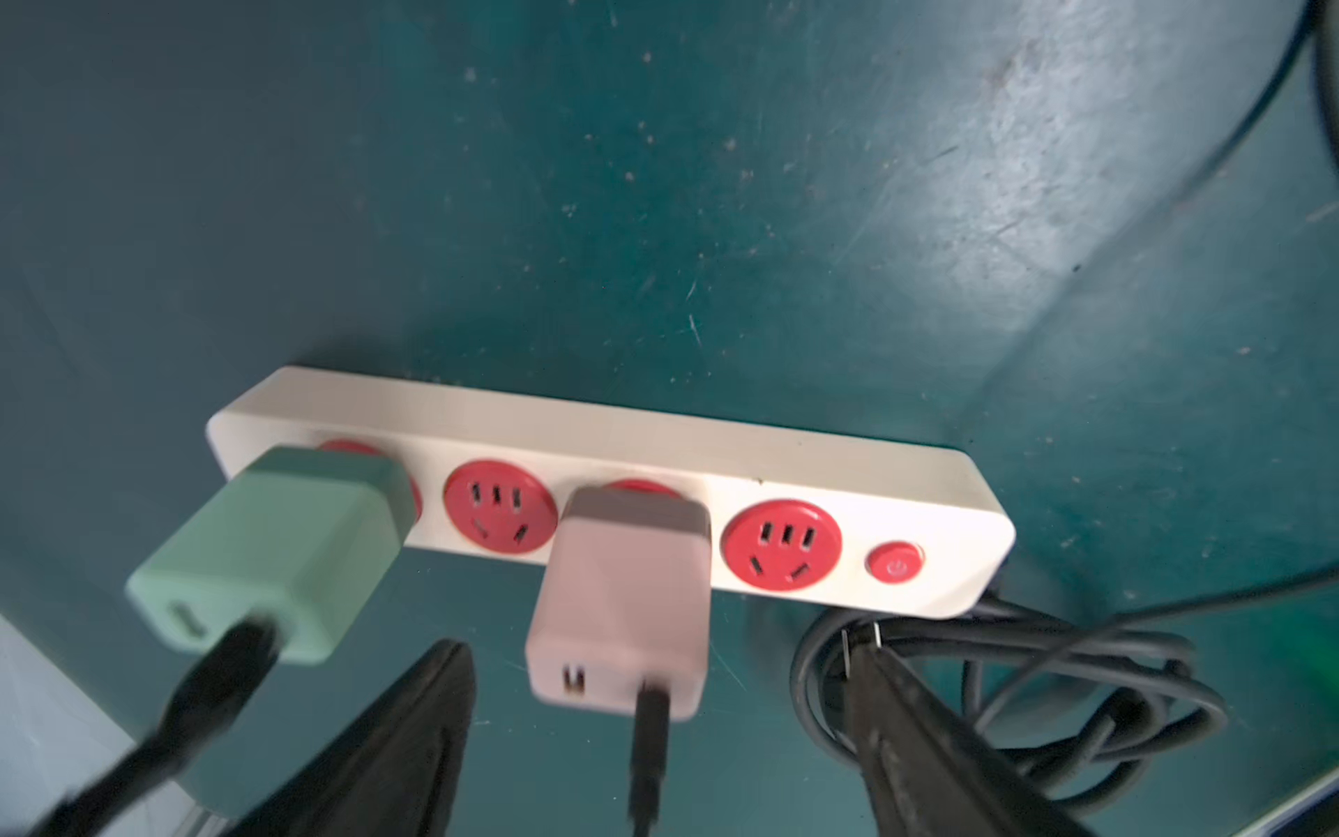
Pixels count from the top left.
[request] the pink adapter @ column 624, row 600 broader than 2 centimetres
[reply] Yes.
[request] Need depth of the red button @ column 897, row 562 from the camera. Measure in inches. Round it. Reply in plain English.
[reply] Along the camera's viewing axis, the red button @ column 897, row 562 is 6 inches out.
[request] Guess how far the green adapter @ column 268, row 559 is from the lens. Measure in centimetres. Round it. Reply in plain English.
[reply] The distance between the lens and the green adapter @ column 268, row 559 is 11 centimetres.
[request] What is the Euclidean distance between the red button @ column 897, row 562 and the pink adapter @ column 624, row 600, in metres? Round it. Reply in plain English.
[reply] The Euclidean distance from the red button @ column 897, row 562 to the pink adapter @ column 624, row 600 measures 0.09 metres.
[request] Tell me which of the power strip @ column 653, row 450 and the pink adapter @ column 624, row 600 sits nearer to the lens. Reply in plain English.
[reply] Of the pink adapter @ column 624, row 600 and the power strip @ column 653, row 450, the one nearer the lens is the pink adapter.
